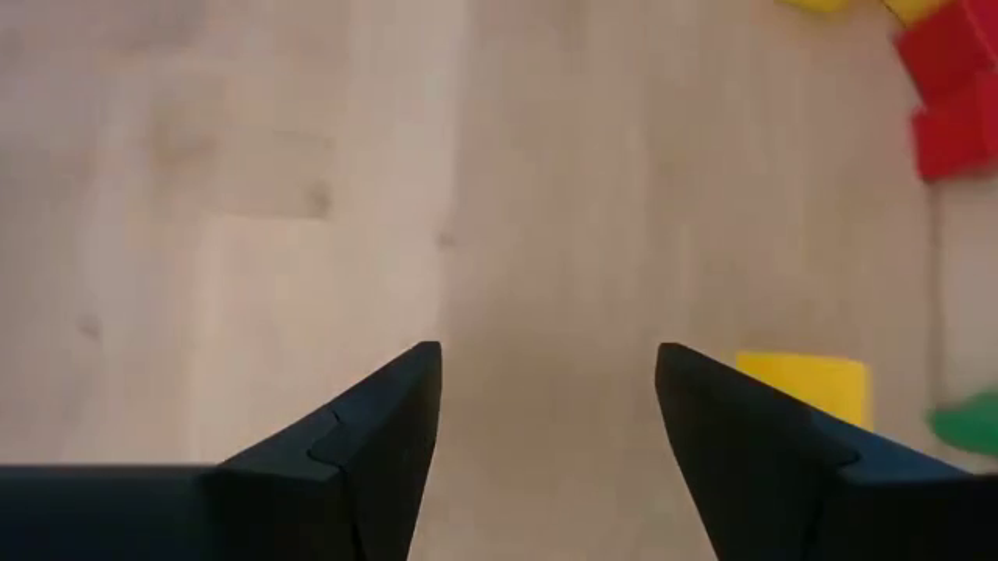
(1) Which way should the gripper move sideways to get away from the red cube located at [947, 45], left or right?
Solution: Left
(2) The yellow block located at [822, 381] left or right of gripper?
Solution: Right
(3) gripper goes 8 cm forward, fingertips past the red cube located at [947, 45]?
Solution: Nope
